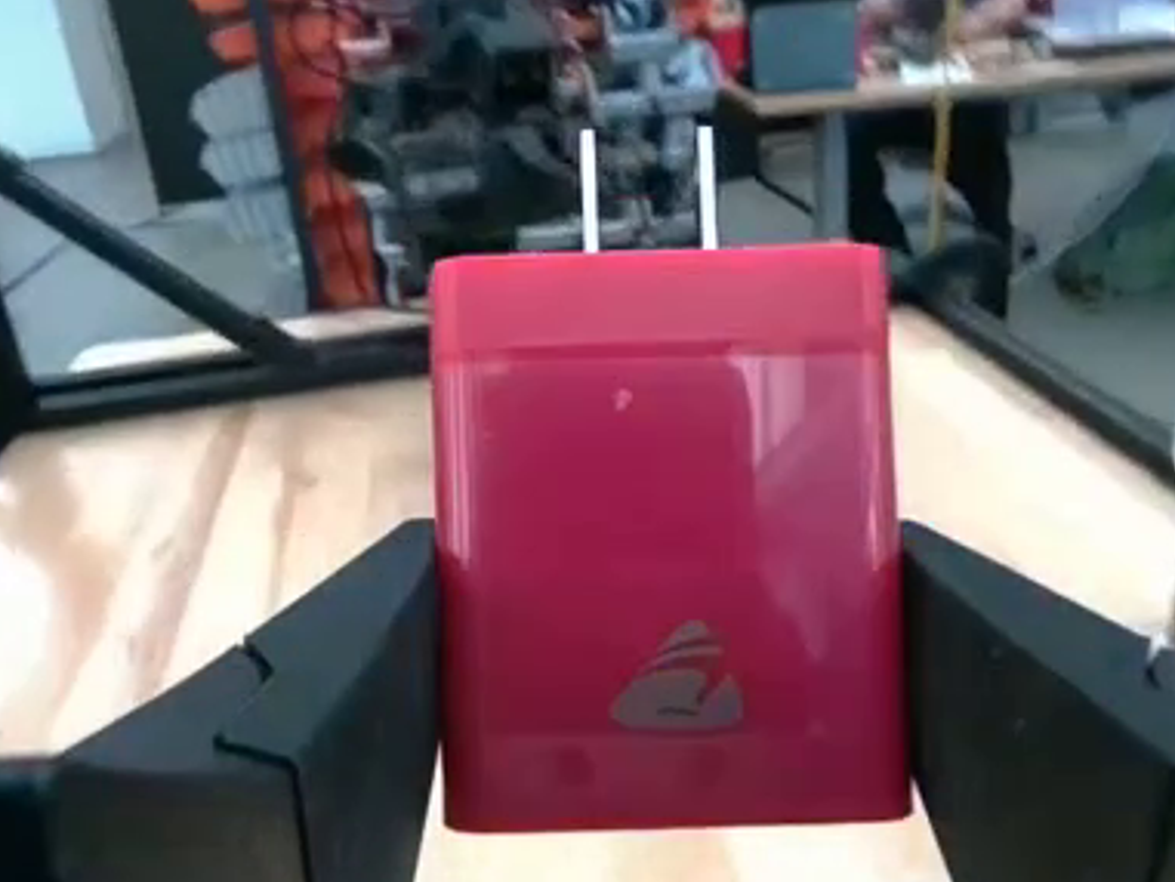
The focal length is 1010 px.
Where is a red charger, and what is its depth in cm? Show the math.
Pixel: (667, 538)
Edges: (659, 252), (679, 829)
Span in the image = √((679 - 659)² + (829 - 252)²) = 577 px
Real span ≈ 5.3 cm
Distance = focal length · real span / span in the image = 1010 · 5.3 / 577 = 9.3 cm
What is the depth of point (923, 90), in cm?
246.4
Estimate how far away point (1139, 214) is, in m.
3.155
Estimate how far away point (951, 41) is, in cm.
274.2
